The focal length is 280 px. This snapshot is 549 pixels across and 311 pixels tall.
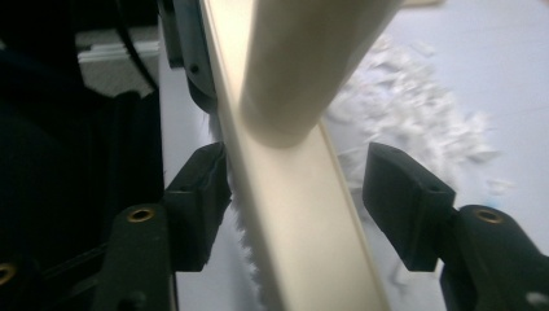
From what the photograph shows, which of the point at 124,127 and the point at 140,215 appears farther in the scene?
the point at 124,127

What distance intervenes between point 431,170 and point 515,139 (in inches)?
3.68

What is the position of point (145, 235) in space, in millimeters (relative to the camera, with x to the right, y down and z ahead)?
(-29, 18, 62)

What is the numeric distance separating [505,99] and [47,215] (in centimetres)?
40.4

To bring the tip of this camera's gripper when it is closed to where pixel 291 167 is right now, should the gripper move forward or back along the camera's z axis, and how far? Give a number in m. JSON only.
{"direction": "back", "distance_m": 0.023}

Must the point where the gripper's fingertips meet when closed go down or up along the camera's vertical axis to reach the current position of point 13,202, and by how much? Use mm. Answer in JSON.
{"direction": "down", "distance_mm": 25}

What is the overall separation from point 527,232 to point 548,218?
0.024 m

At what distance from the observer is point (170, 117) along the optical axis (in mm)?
231

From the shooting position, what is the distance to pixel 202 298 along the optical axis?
6.43 inches

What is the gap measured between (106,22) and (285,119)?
1.549 meters

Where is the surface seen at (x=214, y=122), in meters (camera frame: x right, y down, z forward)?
(-0.048, -0.026, 0.228)

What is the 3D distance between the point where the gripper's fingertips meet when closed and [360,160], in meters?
0.122

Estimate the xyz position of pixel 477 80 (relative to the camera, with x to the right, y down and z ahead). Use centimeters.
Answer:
(20.3, -7.4, 28.0)

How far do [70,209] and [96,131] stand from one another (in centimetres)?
8.6

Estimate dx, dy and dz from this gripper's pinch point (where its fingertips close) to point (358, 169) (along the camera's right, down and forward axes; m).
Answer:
(0.055, 0.004, 0.102)

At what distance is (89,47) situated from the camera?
48.29 inches

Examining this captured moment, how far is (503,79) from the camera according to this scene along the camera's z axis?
284 millimetres

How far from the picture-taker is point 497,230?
0.063 meters

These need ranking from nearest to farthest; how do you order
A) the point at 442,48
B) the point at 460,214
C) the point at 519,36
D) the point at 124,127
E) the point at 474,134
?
the point at 460,214, the point at 474,134, the point at 124,127, the point at 442,48, the point at 519,36

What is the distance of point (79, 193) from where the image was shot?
23.0cm

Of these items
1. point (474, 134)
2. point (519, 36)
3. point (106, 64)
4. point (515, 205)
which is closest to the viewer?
point (515, 205)

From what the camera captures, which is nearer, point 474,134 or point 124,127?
point 474,134

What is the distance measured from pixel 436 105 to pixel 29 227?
336 mm

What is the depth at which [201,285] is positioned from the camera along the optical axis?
167 mm

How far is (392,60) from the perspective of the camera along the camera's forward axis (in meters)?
0.281

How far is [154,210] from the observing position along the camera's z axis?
70 mm

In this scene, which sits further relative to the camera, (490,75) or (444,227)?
(490,75)
